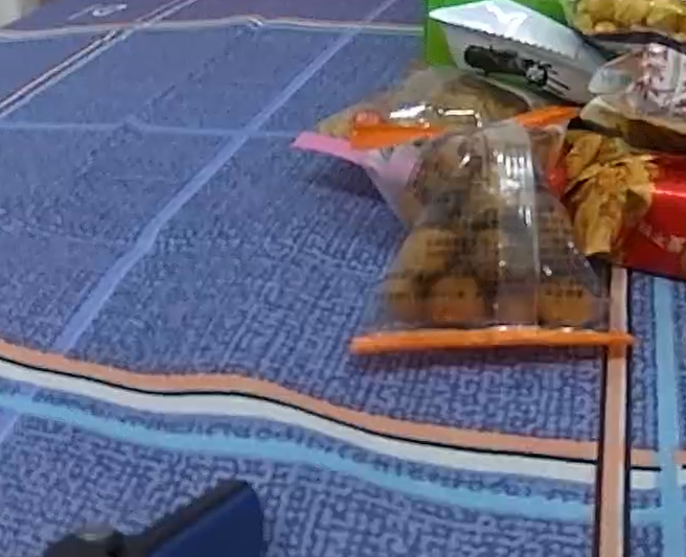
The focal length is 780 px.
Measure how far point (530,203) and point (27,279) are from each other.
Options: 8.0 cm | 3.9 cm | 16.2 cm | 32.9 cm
16.2 cm
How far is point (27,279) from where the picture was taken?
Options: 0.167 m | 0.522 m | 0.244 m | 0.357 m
0.244 m
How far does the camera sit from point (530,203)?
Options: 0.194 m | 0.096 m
0.194 m
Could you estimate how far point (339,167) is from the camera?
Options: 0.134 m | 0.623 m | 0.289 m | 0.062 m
0.289 m
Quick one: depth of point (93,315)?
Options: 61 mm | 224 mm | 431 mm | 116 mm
224 mm
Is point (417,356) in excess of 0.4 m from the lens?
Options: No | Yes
No
